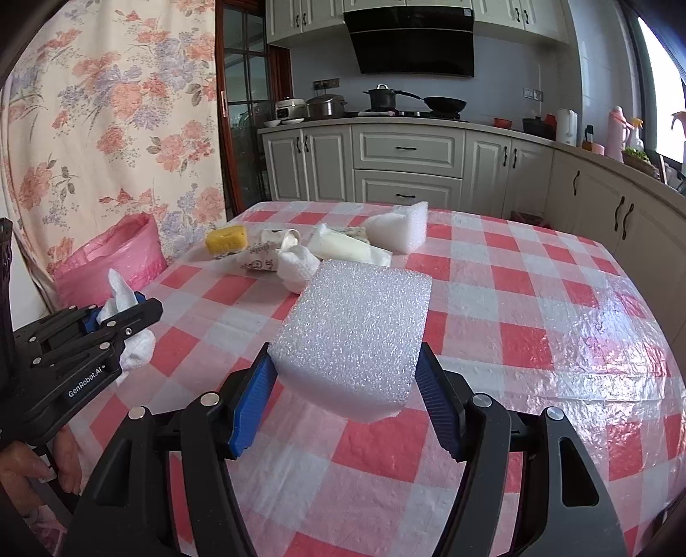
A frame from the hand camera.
d_depth(the point at (194, 292), the point at (212, 411)): 24.6 centimetres
d_depth(the point at (310, 148), the point at (239, 319)): 147.3 centimetres
d_depth(the point at (265, 128), the point at (447, 375)): 165.2 centimetres
depth of the point at (233, 93): 159.7 centimetres
point-to-point distance the point at (212, 411)–the point at (233, 93): 235.8 centimetres
range the point at (447, 375) to the point at (239, 319): 23.4 centimetres
